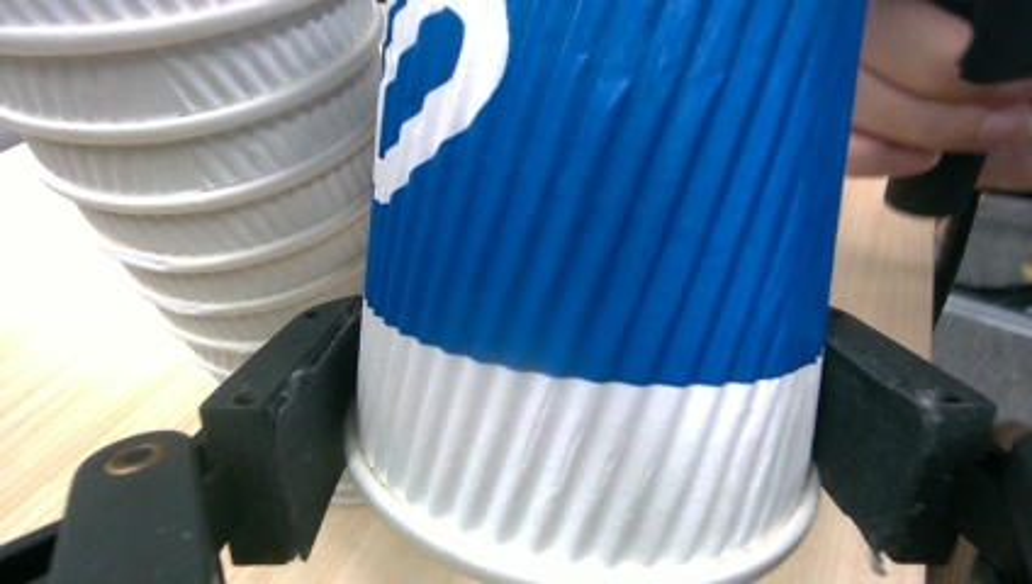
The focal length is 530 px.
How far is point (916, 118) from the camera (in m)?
0.16
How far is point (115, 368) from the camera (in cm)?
25.4
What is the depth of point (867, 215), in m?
0.34
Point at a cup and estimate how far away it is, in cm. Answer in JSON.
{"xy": [612, 139], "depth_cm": 5.4}
